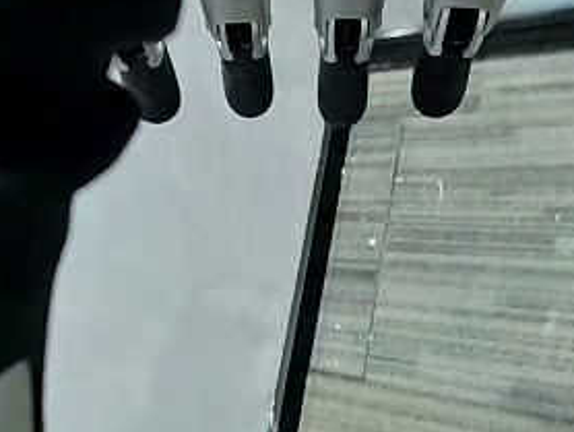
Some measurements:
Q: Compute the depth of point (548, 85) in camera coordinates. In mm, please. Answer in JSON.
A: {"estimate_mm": 646}
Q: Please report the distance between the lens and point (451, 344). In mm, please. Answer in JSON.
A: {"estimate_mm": 641}
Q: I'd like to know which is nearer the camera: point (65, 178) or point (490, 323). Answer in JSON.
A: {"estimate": "point (65, 178)"}
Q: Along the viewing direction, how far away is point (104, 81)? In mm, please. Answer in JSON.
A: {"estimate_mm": 67}
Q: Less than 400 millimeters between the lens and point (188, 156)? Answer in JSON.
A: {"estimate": false}
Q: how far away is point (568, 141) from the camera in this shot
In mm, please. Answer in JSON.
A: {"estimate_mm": 621}
